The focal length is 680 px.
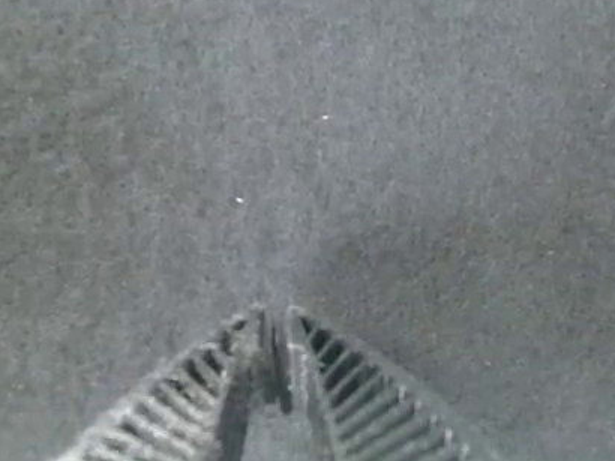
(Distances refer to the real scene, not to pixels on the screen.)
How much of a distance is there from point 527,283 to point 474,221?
0.056 feet

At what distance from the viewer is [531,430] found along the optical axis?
143 millimetres

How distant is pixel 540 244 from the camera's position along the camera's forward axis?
0.140 metres

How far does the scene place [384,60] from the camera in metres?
0.138

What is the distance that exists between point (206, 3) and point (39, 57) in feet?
0.117

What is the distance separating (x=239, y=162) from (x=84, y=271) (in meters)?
0.039

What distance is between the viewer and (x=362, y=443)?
0.301 feet

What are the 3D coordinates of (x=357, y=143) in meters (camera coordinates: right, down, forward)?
(0.010, -0.018, 0.139)

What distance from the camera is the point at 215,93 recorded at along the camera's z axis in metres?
0.140

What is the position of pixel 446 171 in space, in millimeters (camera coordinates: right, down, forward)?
(29, -12, 139)

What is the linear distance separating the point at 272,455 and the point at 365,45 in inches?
3.38

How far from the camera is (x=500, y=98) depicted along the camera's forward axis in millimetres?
138

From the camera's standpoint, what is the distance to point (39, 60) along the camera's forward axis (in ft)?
0.462

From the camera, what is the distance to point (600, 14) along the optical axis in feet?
0.445

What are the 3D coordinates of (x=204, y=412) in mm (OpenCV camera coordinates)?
(-15, 26, 98)

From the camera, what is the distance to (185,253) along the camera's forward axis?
142mm

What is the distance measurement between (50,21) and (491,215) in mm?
98
